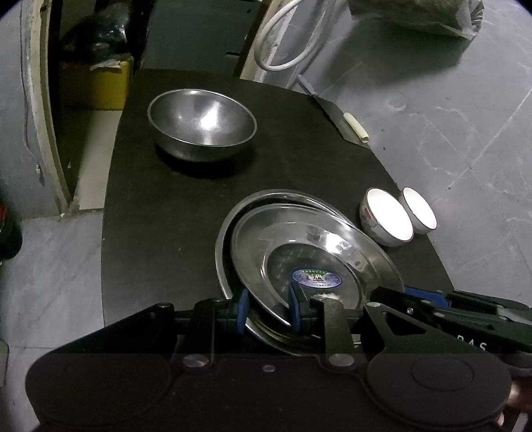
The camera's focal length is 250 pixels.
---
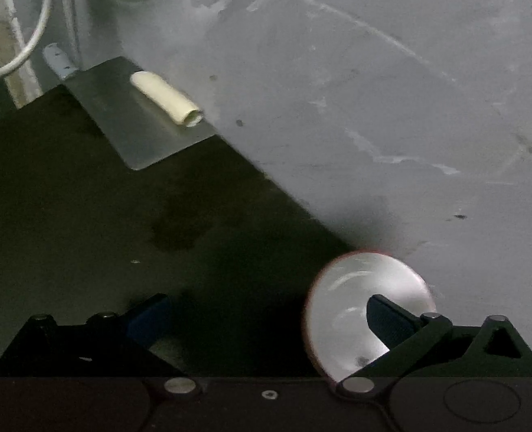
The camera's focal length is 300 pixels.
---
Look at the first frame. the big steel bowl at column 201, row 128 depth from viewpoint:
0.292 metres.
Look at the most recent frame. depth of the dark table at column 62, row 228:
0.192 metres.
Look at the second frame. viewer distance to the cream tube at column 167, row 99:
0.249 metres.
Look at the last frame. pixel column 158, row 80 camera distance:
0.257 metres.
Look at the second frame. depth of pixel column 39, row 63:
0.399 metres.
